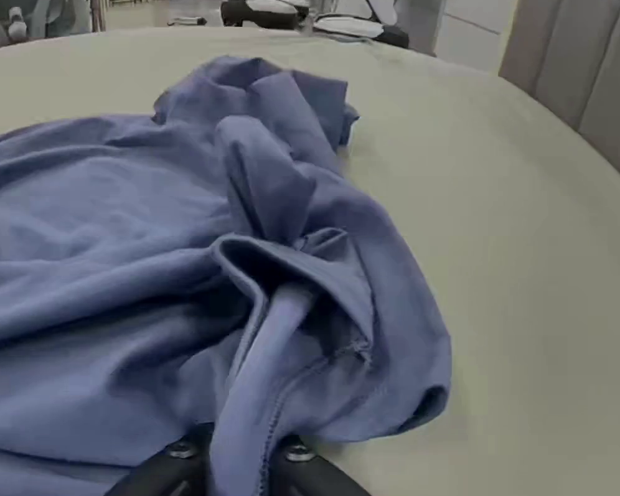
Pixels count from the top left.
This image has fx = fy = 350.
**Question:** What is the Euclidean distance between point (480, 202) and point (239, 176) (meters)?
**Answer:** Best guess: 0.200 m.

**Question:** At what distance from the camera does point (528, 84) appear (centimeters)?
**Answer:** Point (528, 84) sits about 68.1 cm away.

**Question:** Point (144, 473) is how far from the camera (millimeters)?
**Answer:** 67 mm, roughly.

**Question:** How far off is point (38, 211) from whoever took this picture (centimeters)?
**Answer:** Looks like 15.5 cm.

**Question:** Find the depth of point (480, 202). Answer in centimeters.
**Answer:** It's roughly 26.1 cm from the lens.

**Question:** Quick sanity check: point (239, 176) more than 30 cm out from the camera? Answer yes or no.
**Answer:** No.

